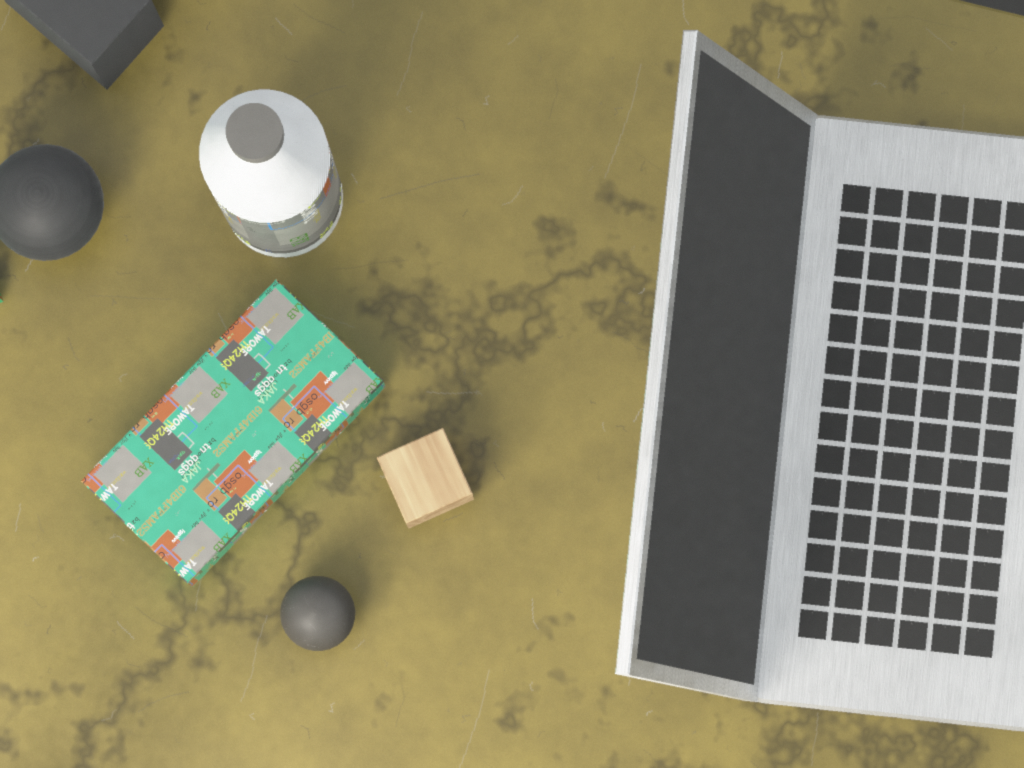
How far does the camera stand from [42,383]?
2.122 m

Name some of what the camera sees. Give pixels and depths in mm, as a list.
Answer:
- ball (317,613): 2062 mm
- box (234,433): 2081 mm

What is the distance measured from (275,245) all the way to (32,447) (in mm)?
187

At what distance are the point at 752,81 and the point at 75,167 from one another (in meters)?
0.388

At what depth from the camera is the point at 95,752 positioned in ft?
6.880

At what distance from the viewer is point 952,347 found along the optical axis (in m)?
2.106

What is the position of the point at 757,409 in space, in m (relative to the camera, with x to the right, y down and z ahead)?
(0.138, 0.014, 2.055)

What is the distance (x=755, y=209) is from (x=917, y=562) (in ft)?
0.750

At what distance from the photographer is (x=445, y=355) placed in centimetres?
212.1

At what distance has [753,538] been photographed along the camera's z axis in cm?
206.2

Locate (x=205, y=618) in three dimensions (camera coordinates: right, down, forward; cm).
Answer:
(-17.6, 13.5, 210.5)

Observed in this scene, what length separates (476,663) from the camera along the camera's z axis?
6.892ft

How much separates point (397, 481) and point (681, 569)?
198 millimetres

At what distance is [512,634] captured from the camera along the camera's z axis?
2.102 metres

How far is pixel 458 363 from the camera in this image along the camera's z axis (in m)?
2.121
